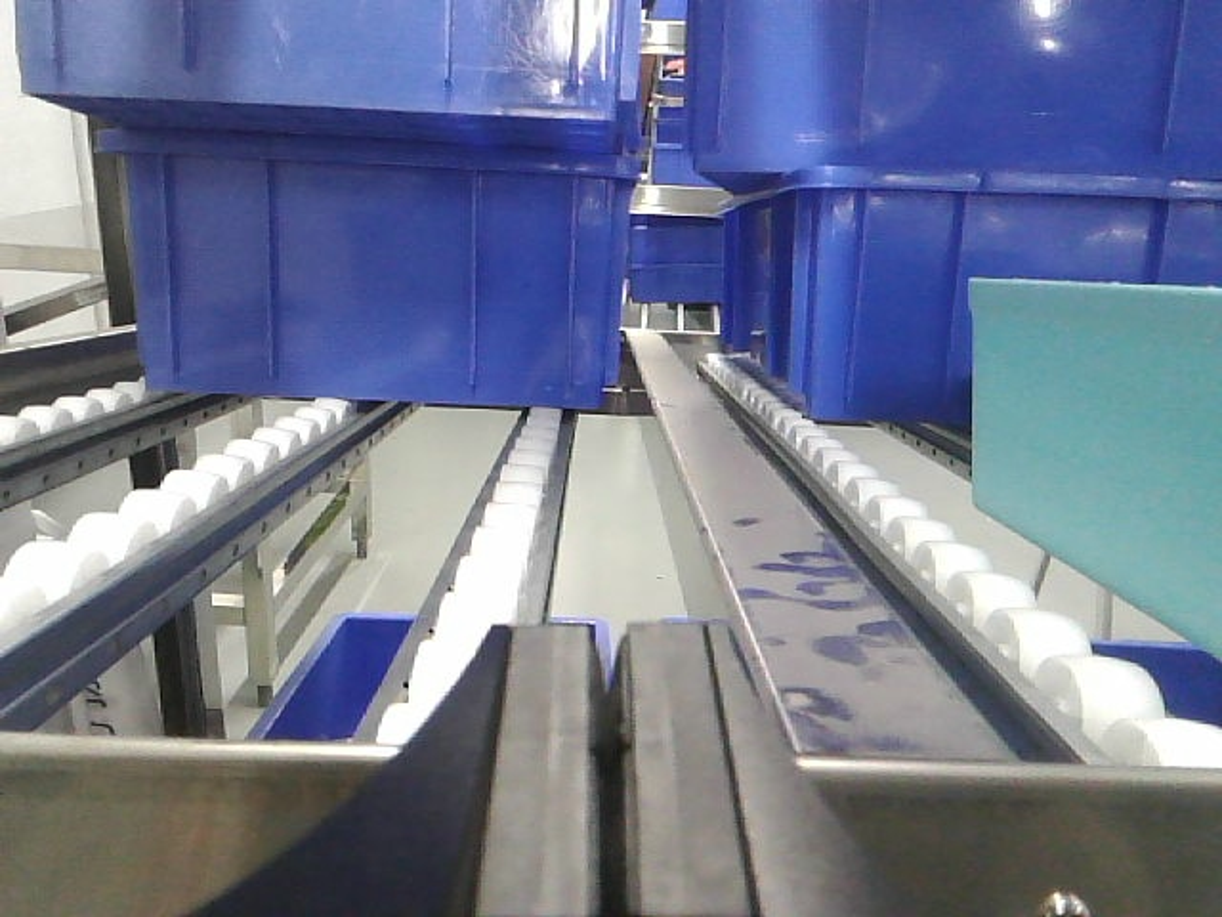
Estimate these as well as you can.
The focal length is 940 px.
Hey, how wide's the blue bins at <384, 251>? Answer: Around 17.5 centimeters
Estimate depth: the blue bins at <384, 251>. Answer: Around 61.4 centimeters
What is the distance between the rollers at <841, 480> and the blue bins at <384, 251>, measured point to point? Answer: Around 33.1 centimeters
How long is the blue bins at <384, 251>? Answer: Around 31.1 centimeters
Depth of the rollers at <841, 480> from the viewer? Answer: Around 45.3 centimeters
